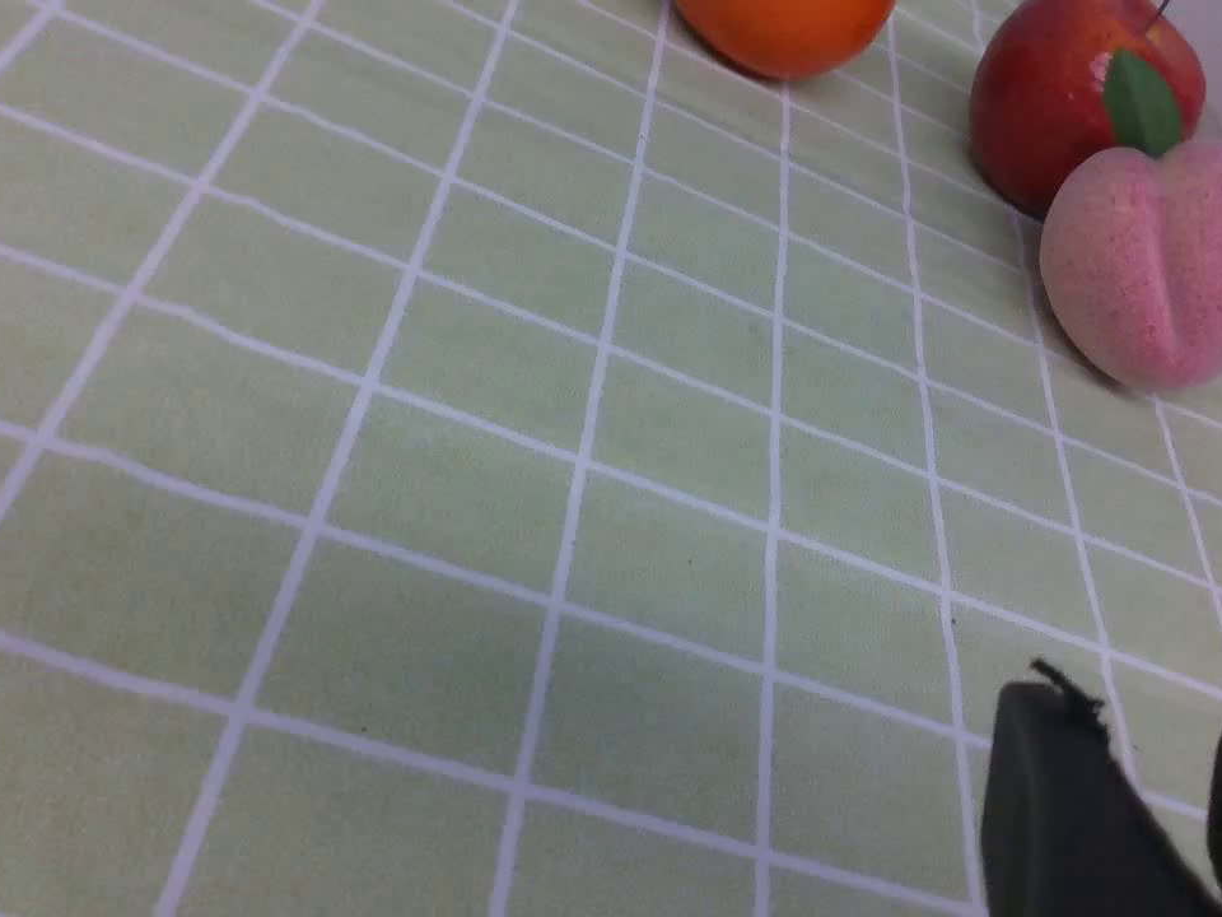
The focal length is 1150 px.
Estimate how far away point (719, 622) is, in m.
0.243
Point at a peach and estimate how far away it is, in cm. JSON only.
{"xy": [1170, 231], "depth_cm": 34.3}
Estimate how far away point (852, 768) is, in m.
0.235
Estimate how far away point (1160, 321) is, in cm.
34.8
